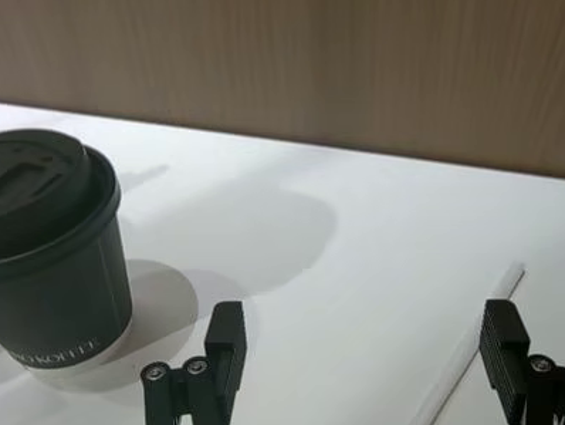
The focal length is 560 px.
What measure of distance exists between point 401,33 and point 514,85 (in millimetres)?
82

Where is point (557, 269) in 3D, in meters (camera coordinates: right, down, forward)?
(0.180, 0.037, 0.349)

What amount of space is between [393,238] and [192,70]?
0.200 metres

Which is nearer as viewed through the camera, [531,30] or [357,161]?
[531,30]

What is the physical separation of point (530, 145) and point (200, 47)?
247mm

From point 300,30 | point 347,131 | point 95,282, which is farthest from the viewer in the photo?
point 347,131

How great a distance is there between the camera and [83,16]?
43.6 centimetres

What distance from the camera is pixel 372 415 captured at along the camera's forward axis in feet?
0.886

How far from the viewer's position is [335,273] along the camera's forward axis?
34.4 cm

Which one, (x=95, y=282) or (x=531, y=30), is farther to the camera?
(x=531, y=30)

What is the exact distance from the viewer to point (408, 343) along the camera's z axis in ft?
0.997

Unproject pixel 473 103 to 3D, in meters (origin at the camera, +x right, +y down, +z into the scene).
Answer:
(0.131, -0.075, 0.377)

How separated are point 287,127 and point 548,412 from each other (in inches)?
13.16

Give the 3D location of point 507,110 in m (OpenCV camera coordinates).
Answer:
(0.153, -0.070, 0.372)

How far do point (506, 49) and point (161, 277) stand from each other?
259 mm

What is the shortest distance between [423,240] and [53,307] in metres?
0.226

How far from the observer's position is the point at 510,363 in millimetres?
147

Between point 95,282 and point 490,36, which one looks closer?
point 95,282

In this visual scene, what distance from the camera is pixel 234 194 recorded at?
40.5 centimetres

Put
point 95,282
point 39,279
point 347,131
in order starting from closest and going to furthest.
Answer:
point 39,279
point 95,282
point 347,131

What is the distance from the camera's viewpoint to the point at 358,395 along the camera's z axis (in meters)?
0.279

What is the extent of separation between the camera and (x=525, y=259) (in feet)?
1.169

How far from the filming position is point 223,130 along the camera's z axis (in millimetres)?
461
